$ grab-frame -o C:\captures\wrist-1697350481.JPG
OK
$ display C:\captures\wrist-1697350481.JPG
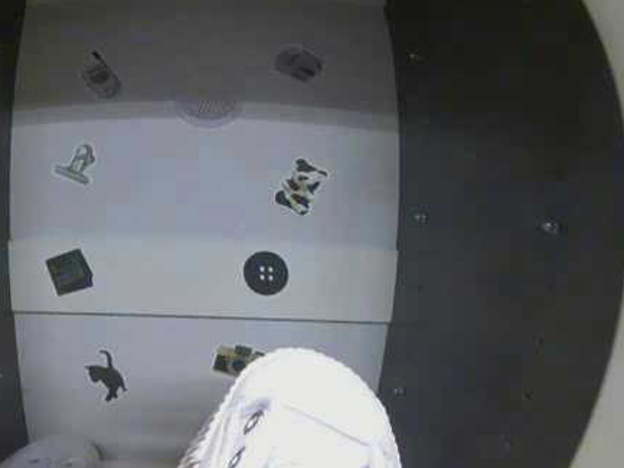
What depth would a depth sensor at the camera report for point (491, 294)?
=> From where the picture was taken, point (491, 294) is about 0.262 meters away.
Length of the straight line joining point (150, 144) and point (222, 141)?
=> Taking depth into account, point (150, 144) and point (222, 141) are 0.061 meters apart.
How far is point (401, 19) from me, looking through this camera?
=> Point (401, 19) has a depth from the camera of 0.389 meters.
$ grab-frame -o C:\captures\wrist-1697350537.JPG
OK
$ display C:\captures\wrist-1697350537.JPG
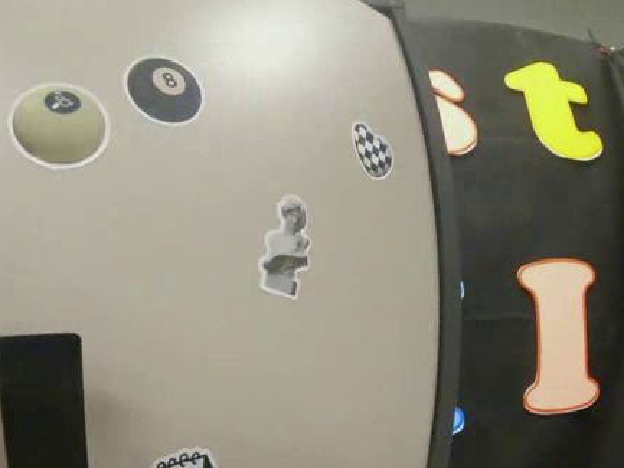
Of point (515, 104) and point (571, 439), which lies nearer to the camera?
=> Point (515, 104) and point (571, 439) differ in depth, and the closer of them is point (571, 439).
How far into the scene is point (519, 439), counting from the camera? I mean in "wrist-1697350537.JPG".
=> The distance from the camera to point (519, 439) is 0.752 meters.
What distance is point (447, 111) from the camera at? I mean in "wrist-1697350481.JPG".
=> The distance between the lens and point (447, 111) is 0.324 meters.
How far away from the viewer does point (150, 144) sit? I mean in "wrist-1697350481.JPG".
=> The z-distance from the camera to point (150, 144) is 0.384 meters.
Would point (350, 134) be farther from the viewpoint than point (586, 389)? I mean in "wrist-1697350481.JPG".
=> Yep
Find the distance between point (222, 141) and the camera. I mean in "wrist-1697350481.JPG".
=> The camera sees point (222, 141) at a depth of 0.397 meters.
